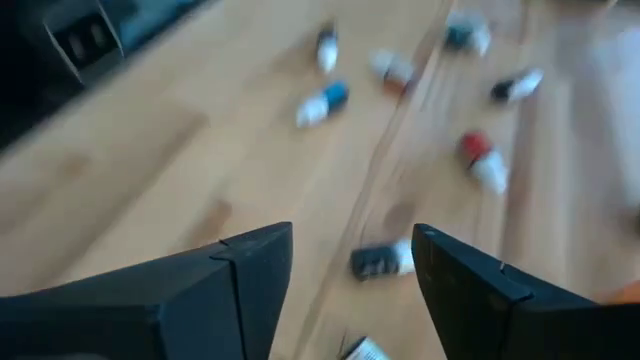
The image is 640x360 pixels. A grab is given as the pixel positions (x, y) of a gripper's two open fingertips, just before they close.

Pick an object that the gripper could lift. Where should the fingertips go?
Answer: [[305, 98], [337, 124]]

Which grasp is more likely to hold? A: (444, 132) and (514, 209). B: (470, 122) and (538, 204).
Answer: A

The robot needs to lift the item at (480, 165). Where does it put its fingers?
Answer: [[448, 128], [513, 214]]

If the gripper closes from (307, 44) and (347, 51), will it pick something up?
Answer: Yes

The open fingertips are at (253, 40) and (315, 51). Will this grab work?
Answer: No

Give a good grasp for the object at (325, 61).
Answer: [[306, 53], [345, 57]]

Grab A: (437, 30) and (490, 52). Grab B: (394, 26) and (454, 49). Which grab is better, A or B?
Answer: A

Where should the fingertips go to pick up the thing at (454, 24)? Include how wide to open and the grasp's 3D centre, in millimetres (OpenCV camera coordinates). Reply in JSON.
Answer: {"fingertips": [[435, 28], [495, 50]], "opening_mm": 65, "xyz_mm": [142, -145, 331]}

